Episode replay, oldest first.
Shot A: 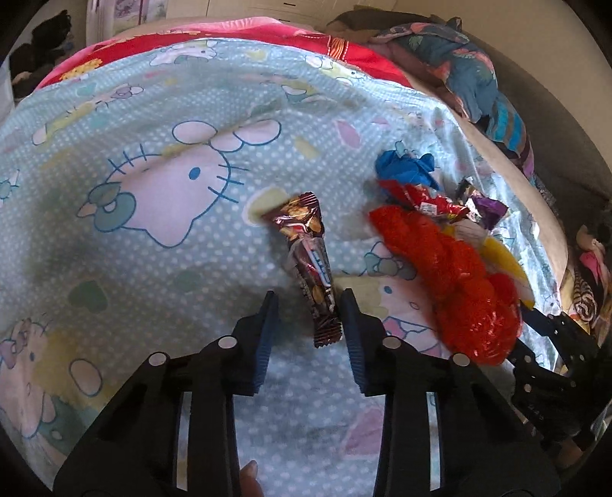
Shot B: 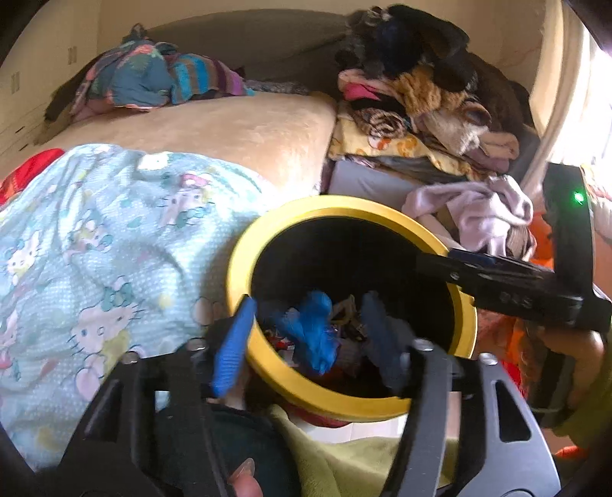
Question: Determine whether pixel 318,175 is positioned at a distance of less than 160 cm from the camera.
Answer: yes

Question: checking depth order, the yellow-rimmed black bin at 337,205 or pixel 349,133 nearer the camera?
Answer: yellow-rimmed black bin at 337,205

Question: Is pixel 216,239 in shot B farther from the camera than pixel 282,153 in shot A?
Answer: yes

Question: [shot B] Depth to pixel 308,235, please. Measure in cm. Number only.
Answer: 30.7

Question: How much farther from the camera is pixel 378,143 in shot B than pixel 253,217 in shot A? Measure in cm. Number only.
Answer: 72.9

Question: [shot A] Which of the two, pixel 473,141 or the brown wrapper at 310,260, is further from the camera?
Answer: pixel 473,141

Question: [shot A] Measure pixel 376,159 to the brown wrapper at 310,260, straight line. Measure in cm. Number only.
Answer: 13.7

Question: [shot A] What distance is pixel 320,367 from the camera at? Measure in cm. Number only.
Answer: 10.0

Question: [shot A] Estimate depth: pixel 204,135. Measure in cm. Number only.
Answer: 14.8

